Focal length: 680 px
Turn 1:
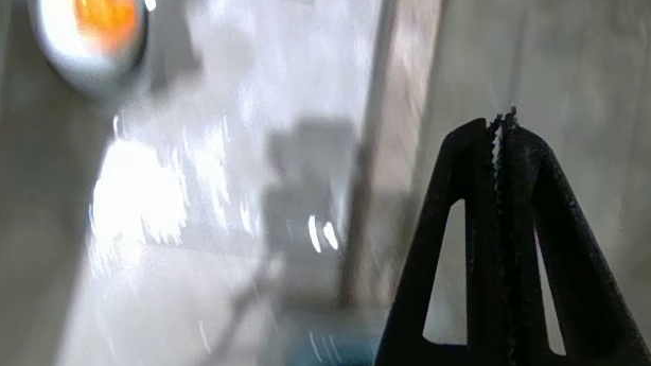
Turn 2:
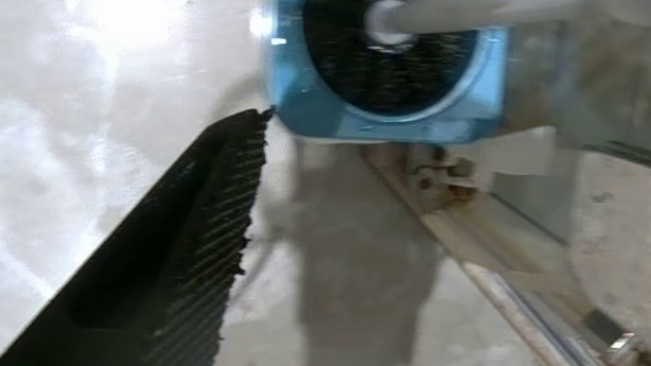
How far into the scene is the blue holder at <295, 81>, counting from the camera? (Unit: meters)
0.277m.
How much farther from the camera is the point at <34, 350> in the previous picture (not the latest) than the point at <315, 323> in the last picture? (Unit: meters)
0.110m.
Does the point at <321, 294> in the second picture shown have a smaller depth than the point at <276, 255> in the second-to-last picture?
Yes.
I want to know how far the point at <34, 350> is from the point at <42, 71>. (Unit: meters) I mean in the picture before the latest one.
0.235m.
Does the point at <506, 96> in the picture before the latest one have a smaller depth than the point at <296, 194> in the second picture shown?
No.
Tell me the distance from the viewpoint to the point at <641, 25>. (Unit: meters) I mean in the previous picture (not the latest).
0.660m.
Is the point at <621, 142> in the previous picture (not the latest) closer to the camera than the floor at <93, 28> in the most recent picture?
No.
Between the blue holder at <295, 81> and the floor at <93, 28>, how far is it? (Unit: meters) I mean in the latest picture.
0.204m.
